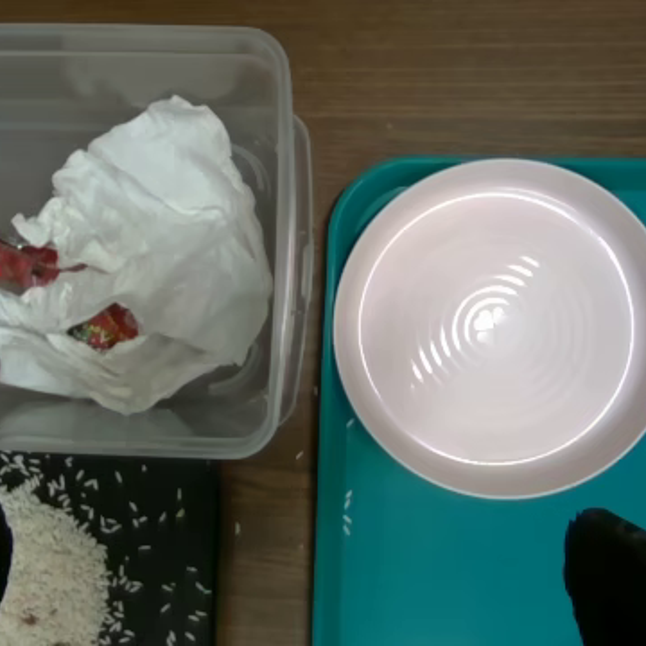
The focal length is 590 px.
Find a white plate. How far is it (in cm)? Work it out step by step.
Pixel: (506, 314)
Opposite edges: (506, 160), (506, 497)
Apparent size = 497 − 160 = 337 px
Physical size ≈ 18.4 cm
Depth = focal length × physical size / apparent size = 590 × 18.4 / 337 = 32.2 cm
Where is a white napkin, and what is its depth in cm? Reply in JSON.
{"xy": [148, 218], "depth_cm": 32.4}
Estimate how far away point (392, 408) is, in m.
0.332
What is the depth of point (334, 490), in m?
0.341
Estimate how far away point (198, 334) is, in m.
0.305
